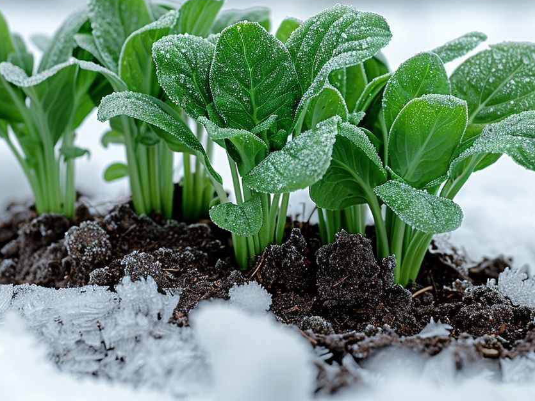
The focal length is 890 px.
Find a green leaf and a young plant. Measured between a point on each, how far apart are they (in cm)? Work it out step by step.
Green leaf: pixel (534, 145), depth ≈ 41.3 cm
Young plant: pixel (255, 109), depth ≈ 44.6 cm
Gap in the image plane ≈ 13.1 cm
Depth gap = 44.6 − 41.3 = 3.3 cm
Total distance = √(gap in the image plane² + depth gap²) = √(13.1² + 3.3²) = 13.5 cm
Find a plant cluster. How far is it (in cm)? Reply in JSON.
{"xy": [256, 111], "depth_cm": 44.7}
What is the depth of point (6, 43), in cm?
54.2
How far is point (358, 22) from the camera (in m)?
0.438
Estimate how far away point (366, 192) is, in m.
0.451
